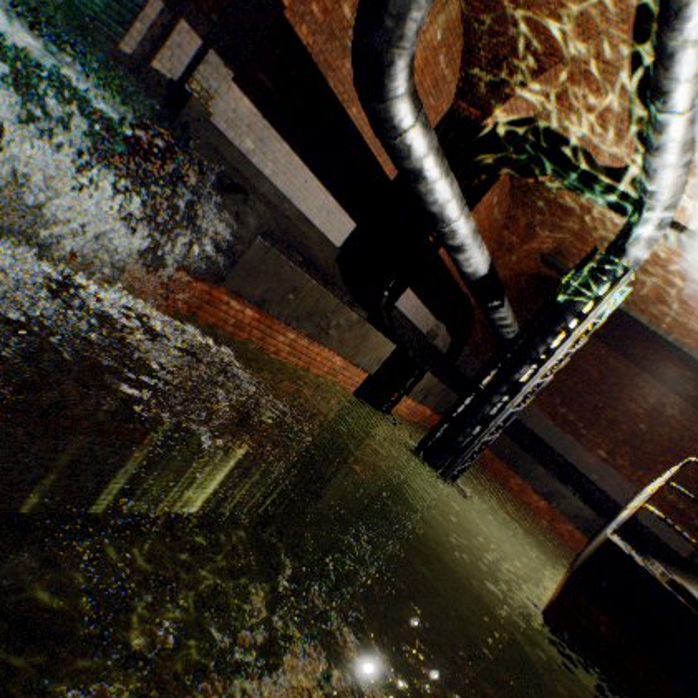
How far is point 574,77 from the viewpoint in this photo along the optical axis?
840cm

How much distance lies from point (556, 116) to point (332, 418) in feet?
21.1

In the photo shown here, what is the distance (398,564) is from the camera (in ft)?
49.5

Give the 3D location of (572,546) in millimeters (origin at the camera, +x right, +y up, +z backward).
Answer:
(6501, -5745, -14487)

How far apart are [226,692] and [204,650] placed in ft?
2.23

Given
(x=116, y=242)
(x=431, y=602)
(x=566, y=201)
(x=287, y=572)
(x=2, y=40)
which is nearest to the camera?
(x=116, y=242)

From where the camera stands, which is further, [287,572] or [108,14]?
[287,572]

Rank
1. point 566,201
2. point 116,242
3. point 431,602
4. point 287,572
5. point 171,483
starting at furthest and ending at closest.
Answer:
1. point 431,602
2. point 566,201
3. point 287,572
4. point 171,483
5. point 116,242

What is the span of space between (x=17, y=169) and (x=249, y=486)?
635 centimetres

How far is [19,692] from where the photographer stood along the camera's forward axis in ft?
16.8

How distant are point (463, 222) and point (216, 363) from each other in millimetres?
4051

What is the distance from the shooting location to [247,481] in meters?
9.28

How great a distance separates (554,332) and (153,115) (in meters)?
6.47

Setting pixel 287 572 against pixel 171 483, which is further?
pixel 287 572

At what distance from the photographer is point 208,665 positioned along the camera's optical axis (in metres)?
7.07

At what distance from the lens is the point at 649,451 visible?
16.3m

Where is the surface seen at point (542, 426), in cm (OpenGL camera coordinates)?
(675, -277, -1794)

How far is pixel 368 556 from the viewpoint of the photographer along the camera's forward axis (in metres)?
8.97

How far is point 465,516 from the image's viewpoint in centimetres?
1604

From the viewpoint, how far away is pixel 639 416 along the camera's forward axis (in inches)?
659

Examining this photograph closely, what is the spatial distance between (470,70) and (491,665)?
9.53m

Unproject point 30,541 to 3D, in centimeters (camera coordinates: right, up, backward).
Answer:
(-378, -231, -622)

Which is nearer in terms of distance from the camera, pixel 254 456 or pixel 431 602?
pixel 254 456
